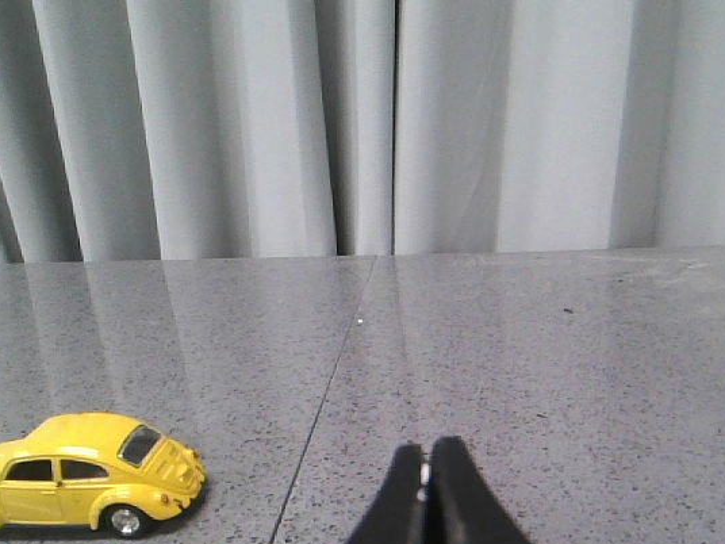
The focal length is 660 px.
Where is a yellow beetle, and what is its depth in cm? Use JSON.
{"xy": [96, 470], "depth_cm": 27.4}
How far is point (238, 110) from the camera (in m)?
0.679
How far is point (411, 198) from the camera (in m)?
0.684
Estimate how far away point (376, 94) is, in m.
0.649
